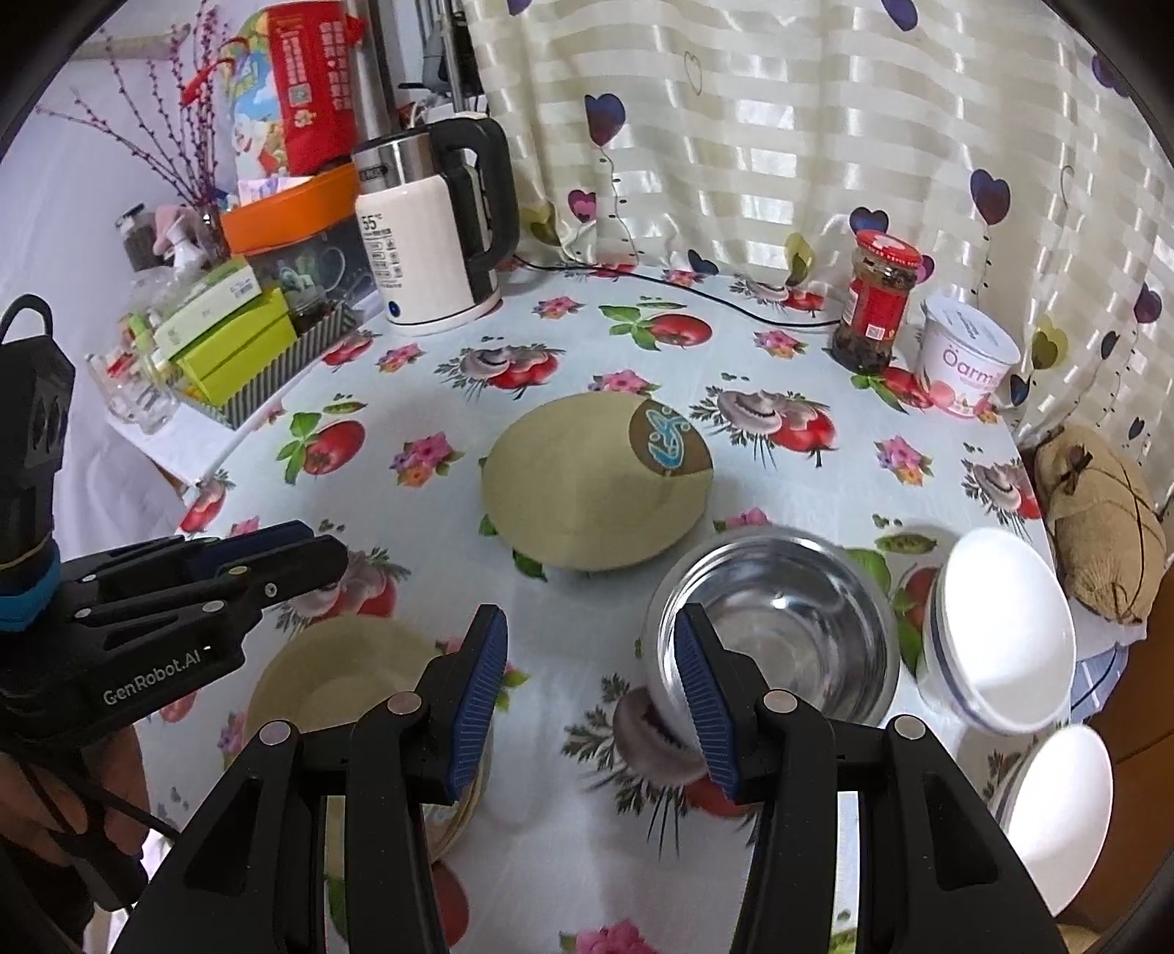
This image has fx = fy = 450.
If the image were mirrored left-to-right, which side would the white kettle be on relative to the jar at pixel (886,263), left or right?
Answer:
right
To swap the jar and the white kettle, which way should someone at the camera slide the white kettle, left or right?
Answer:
right
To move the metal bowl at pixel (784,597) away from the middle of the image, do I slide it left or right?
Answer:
right
